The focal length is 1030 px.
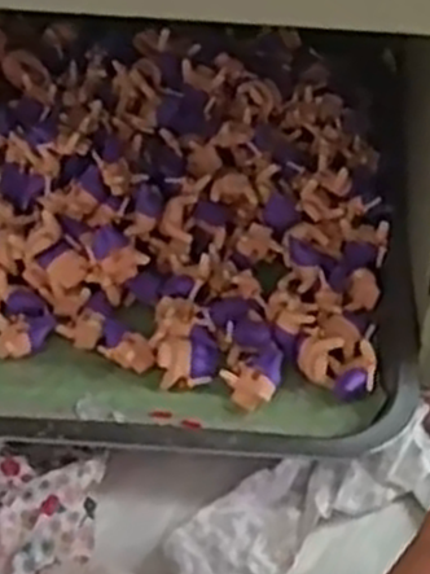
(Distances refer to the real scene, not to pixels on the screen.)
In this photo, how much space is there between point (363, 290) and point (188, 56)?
7.10 inches

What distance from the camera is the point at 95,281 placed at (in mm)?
541

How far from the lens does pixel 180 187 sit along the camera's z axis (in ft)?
1.859

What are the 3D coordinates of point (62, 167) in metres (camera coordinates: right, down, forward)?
(-0.084, -0.066, 0.569)

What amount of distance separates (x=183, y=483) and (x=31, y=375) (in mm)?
99

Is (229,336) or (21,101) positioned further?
(21,101)

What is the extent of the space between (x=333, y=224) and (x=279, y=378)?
10.5cm

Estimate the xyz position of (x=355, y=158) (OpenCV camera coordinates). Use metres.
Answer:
(0.083, -0.076, 0.602)

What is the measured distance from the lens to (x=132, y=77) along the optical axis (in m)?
0.611

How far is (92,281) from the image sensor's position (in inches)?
21.25

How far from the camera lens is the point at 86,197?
1.827 feet

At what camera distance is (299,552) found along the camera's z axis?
1.539 feet

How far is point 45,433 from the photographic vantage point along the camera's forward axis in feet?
1.573

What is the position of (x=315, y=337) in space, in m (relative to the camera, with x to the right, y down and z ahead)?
(0.049, 0.024, 0.512)

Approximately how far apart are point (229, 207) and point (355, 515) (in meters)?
0.181

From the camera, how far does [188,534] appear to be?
0.471 m

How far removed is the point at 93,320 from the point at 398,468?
167 millimetres

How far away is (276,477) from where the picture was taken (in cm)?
49.5

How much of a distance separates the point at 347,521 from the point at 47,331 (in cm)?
17.8
